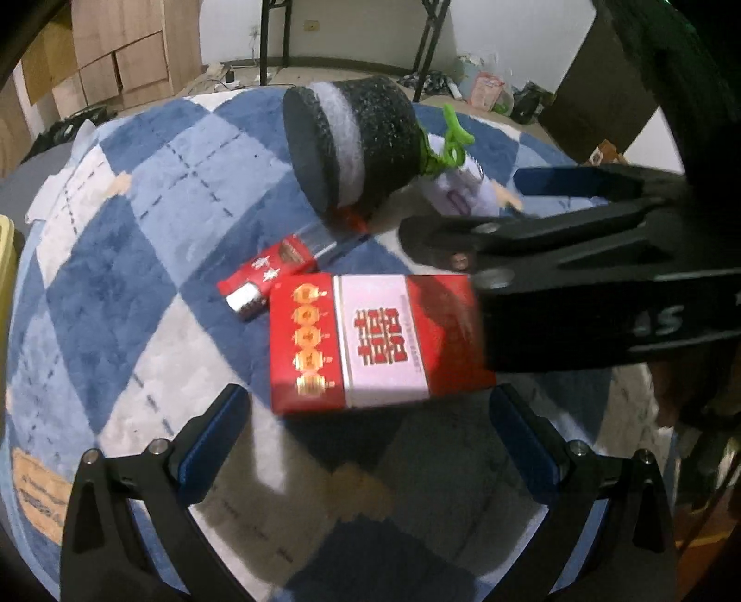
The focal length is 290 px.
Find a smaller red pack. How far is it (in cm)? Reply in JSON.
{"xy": [351, 341], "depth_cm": 10.0}
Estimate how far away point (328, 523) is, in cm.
9.3
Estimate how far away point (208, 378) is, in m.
0.109
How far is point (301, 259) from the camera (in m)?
0.126
